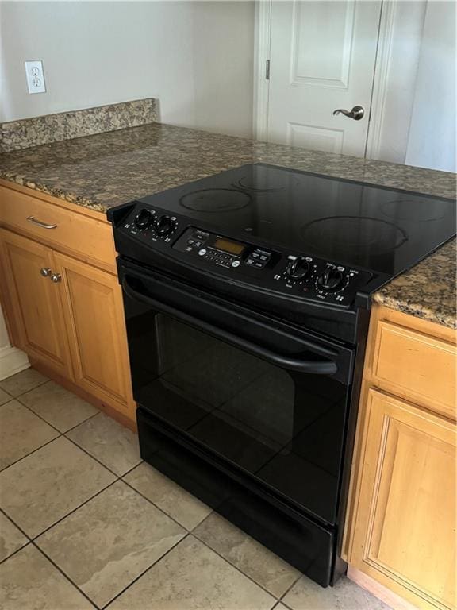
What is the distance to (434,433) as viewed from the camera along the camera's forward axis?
1083 millimetres

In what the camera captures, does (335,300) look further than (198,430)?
No

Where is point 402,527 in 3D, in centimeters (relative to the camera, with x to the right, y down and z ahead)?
(39, 49, 123)

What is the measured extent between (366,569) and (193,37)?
7.29 ft

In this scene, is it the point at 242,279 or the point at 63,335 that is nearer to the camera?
the point at 242,279

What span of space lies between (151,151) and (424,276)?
1271 millimetres

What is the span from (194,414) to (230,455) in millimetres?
153

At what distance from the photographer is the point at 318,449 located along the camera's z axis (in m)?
1.27

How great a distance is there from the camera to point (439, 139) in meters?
2.72

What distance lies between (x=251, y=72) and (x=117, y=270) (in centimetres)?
175

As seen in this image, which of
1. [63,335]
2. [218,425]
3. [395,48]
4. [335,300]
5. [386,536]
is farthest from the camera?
[395,48]

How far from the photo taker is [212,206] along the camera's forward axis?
148 cm

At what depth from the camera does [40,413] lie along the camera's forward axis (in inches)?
82.7

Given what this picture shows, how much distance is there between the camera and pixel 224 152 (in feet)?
6.74

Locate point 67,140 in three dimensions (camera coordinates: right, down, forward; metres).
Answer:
(-0.64, -0.65, 2.19)

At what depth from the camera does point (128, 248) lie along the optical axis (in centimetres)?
148

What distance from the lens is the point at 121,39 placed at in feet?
7.30

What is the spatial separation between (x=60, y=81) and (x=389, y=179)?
4.20 ft

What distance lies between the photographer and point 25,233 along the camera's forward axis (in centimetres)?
188

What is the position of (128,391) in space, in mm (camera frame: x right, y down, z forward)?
(-328, 284, 1824)

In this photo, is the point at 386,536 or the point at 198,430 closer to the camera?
the point at 386,536

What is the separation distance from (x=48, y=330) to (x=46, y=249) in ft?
1.13

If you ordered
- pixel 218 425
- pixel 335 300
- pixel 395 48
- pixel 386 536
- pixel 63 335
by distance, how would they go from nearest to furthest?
1. pixel 335 300
2. pixel 386 536
3. pixel 218 425
4. pixel 63 335
5. pixel 395 48
